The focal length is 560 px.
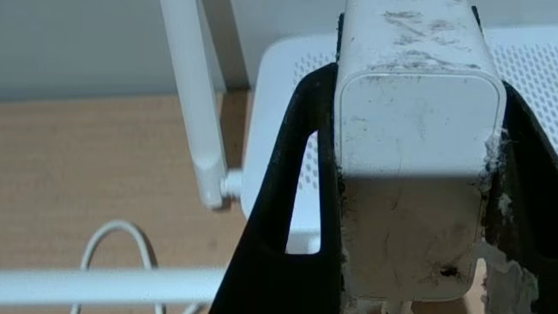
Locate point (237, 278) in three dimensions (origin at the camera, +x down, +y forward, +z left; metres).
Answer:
(0.016, 0.078, 0.005)

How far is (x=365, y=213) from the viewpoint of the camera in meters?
0.11

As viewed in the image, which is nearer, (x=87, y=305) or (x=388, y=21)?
(x=388, y=21)

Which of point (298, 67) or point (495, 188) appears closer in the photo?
point (495, 188)

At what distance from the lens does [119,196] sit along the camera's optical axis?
28.9 centimetres

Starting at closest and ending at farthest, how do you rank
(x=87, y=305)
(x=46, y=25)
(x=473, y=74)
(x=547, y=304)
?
(x=547, y=304) → (x=473, y=74) → (x=87, y=305) → (x=46, y=25)

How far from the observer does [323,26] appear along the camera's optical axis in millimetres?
292

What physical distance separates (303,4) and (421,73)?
0.20 metres

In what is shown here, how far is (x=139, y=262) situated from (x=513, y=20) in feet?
0.72

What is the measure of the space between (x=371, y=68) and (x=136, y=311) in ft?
0.62

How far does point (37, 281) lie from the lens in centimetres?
26.3

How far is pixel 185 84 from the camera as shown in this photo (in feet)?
0.77

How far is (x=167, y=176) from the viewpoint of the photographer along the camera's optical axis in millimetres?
293

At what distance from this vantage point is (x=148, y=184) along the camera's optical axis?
0.955ft

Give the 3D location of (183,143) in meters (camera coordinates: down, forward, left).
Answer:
(-0.008, 0.306, 0.050)

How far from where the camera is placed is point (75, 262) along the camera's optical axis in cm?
27.0

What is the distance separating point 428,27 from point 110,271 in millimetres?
197

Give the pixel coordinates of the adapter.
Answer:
[419, 139]
